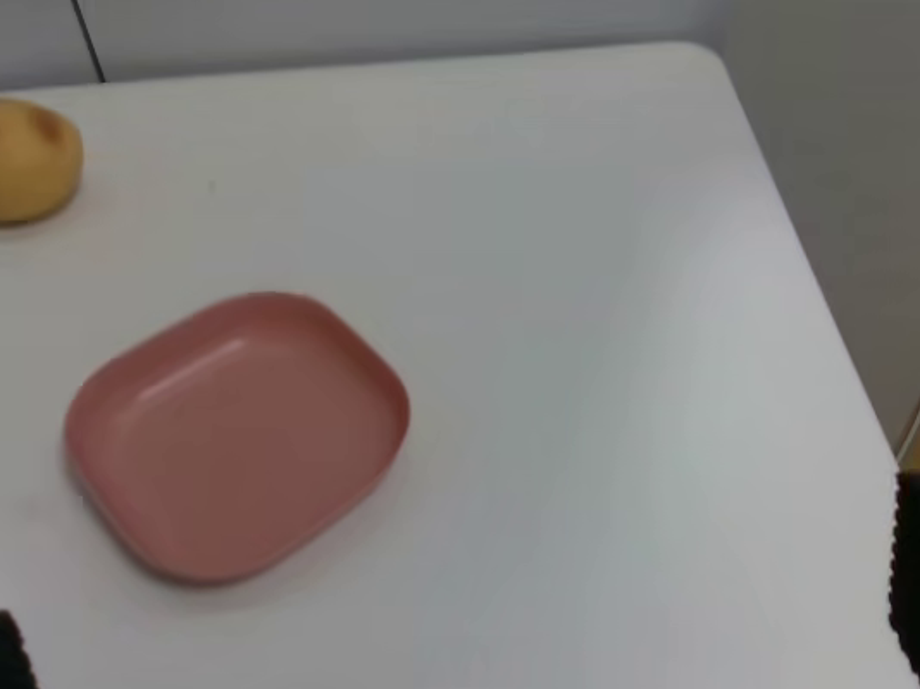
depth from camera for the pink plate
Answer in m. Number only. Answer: 0.477
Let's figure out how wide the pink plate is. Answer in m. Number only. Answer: 0.138
